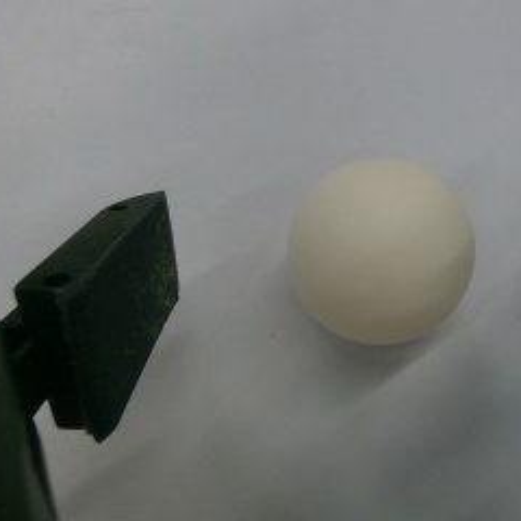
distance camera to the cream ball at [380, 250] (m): 0.09
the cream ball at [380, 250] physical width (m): 0.04
